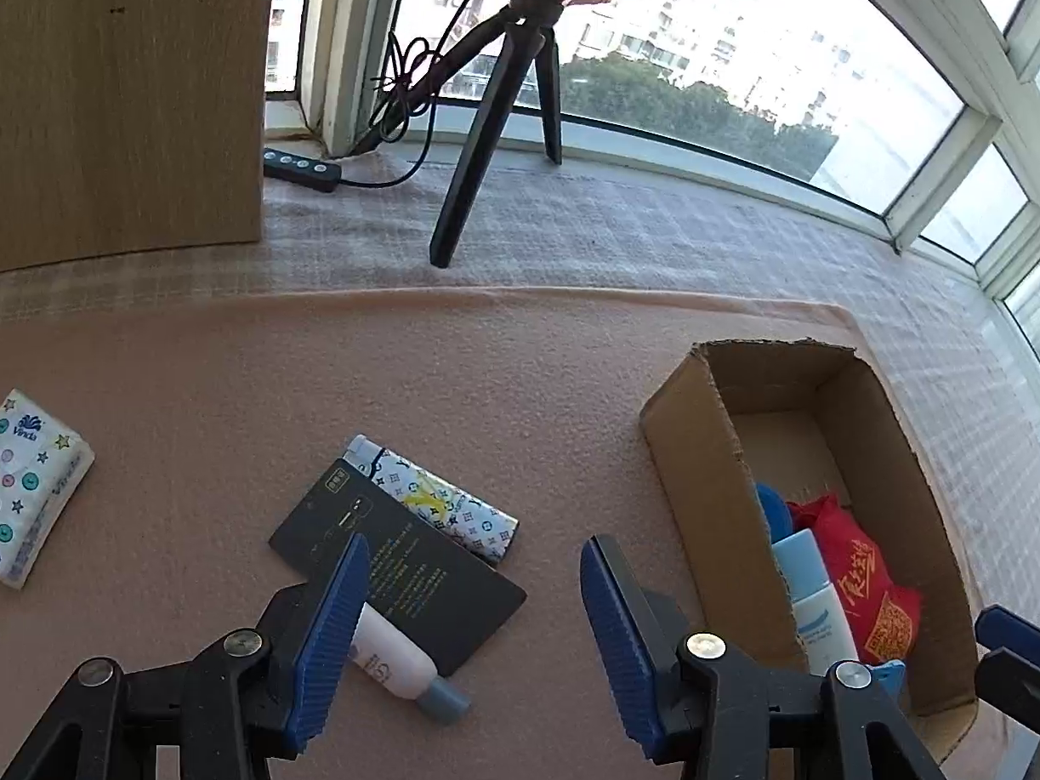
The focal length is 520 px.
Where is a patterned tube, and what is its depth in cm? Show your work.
Pixel: (446, 499)
Endpoints: (345, 455), (510, 544)
Apparent size = sqrt((510 - 345)^2 + (544 - 455)^2) = 187 px
Real size: about 8.1 cm
Depth = focal length * real size / apparent size = 520 * 8.1 / 187 = 22.5 cm
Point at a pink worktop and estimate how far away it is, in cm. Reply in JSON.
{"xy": [199, 385], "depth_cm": 23.0}
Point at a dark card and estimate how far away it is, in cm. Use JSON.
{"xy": [399, 572], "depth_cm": 20.3}
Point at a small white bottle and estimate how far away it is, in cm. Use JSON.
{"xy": [399, 674], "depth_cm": 17.1}
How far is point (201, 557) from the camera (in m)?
0.189
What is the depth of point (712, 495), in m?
0.224
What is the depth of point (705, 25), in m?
0.378
